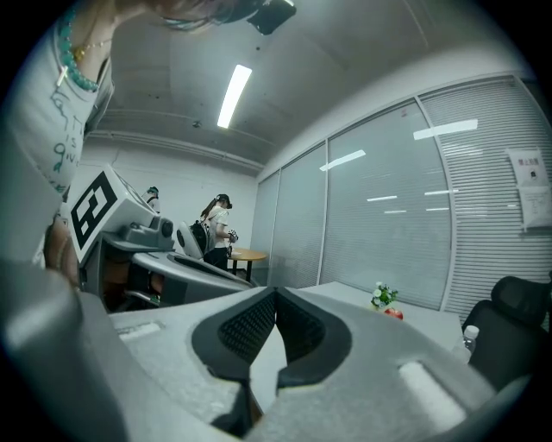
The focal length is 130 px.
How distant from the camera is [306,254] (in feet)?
5.102

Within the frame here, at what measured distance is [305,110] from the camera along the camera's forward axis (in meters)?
2.005

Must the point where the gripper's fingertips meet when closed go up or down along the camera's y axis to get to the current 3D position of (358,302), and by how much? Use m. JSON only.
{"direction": "down", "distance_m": 0.475}

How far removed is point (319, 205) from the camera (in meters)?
1.492

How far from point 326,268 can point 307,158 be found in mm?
1531

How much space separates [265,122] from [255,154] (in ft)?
3.163

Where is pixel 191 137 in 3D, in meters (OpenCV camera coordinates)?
(-2.212, -2.158, 2.652)

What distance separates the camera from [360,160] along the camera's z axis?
1.077 m

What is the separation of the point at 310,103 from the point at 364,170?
190.3 cm

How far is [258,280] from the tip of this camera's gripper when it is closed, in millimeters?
2748

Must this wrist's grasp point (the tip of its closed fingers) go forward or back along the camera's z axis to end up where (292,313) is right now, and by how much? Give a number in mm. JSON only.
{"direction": "back", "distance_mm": 30}

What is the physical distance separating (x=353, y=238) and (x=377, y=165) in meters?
0.694

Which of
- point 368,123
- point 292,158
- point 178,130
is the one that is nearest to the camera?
point 368,123

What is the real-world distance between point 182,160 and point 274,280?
3469mm

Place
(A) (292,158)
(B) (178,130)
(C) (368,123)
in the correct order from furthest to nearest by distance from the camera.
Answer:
(B) (178,130) > (A) (292,158) > (C) (368,123)

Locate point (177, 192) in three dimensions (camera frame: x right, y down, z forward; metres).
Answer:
(-2.363, -0.678, 2.612)

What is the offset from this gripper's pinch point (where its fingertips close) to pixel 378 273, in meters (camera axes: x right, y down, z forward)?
(0.793, 0.349, 0.718)

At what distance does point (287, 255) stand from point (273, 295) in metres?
1.840

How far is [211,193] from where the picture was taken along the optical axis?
299.2 centimetres

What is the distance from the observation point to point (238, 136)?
302.0 cm

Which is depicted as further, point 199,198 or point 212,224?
point 199,198

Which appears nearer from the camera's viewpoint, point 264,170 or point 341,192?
point 341,192

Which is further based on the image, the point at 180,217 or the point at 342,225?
the point at 180,217

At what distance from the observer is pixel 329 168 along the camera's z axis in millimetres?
1430

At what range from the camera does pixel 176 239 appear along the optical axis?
100.47 inches

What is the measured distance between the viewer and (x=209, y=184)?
9.747 feet

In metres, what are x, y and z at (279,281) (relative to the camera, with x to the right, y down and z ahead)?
(0.044, 0.942, 1.927)
